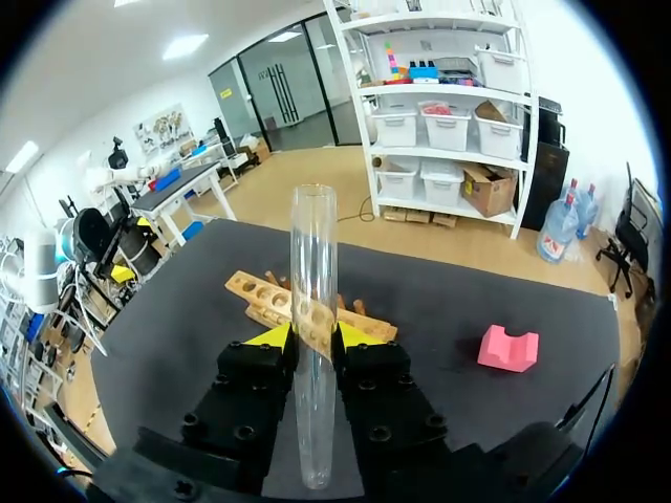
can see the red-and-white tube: N
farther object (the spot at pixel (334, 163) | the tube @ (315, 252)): The spot at pixel (334, 163)
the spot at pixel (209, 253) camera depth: 55 cm
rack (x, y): (266, 296)
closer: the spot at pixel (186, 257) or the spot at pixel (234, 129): The spot at pixel (186, 257)
